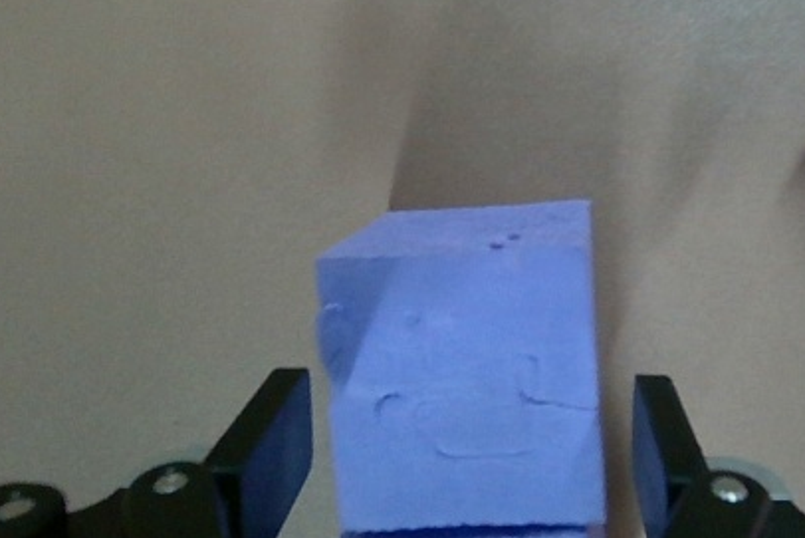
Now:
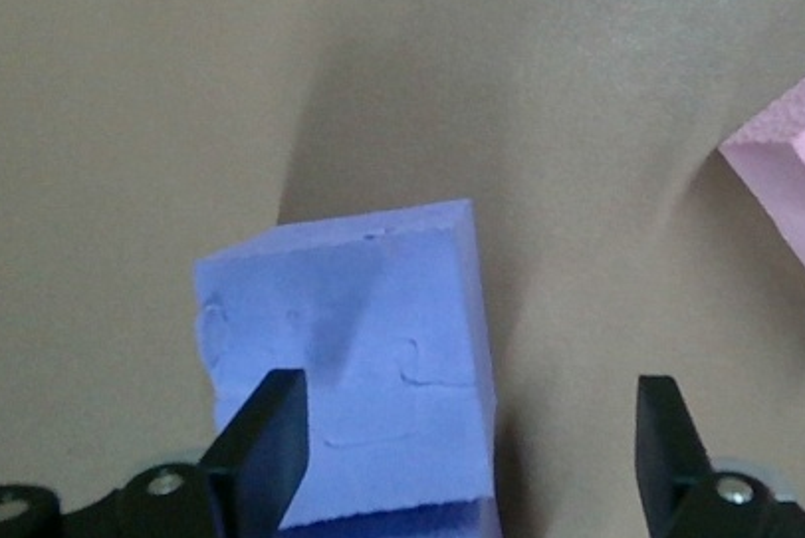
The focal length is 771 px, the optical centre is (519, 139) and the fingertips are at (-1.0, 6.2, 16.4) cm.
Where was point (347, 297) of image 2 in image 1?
[468, 307]
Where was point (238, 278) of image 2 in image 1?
[359, 278]
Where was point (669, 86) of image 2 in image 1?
[779, 53]
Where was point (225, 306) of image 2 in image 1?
[345, 305]
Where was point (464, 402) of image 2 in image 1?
[583, 425]
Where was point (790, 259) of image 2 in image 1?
out of view
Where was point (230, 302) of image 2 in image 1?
[350, 302]
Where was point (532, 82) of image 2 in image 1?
[631, 52]
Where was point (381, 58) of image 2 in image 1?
[474, 30]
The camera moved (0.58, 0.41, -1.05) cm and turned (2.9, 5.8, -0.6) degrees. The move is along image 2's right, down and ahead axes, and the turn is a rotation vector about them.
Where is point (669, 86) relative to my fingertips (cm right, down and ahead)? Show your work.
In image 1: (779, 53)
Lens distortion: small, but the point shifts too little to triangulate reliably
Depth by eye: about 23.0 cm
Right of the camera = (x - centre x) * depth / focal length = (669 - 519) * 23.0 / 771 = 4.5 cm
Down from the camera = (y - centre y) * depth / focal length = (86 - 139) * 23.0 / 771 = -1.6 cm
Offset = (right, down, depth) - fingertips = (4.5, -1.6, 23.0) - (-1.0, 6.2, 16.4) = (5.5, -7.8, 6.6) cm
Would closing now pinch that exact spot? no
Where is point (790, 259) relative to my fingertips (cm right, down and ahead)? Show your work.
In image 1: out of view, so can't triangulate
Depth by eye: about 23.0 cm
Right of the camera = (x - centre x) * depth / focal length = (790 - 519) * 23.0 / 771 = 8.1 cm
Down from the camera = (y - centre y) * depth / focal length = (259 - 139) * 23.0 / 771 = 3.6 cm
Offset = (right, down, depth) - fingertips = (8.1, 3.6, 23.0) - (-1.0, 6.2, 16.4) = (9.1, -2.6, 6.6) cm
Would closing now pinch that exact spot? no
